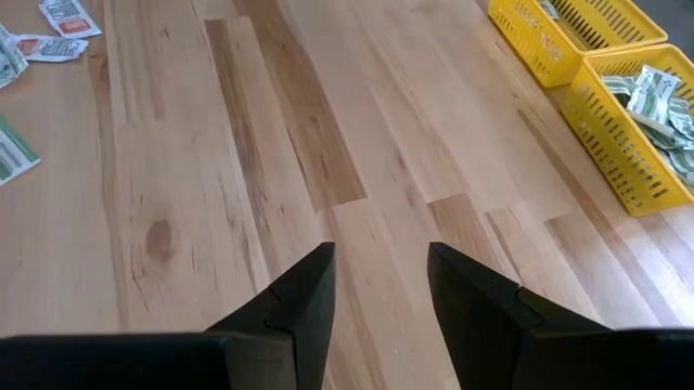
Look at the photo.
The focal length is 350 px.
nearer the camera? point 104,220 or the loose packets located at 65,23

point 104,220

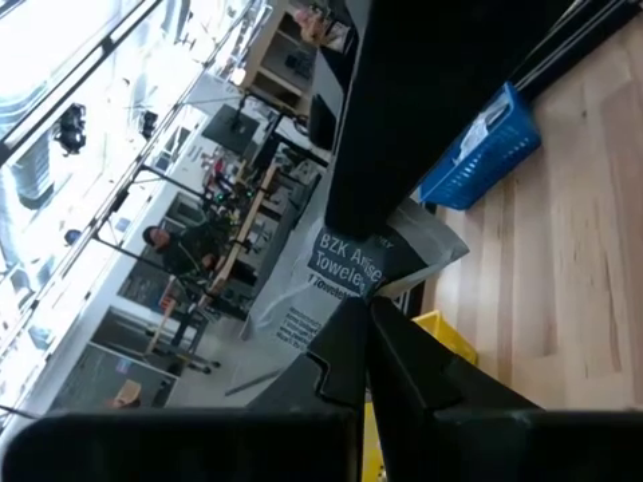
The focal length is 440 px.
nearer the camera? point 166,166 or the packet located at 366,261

the packet located at 366,261

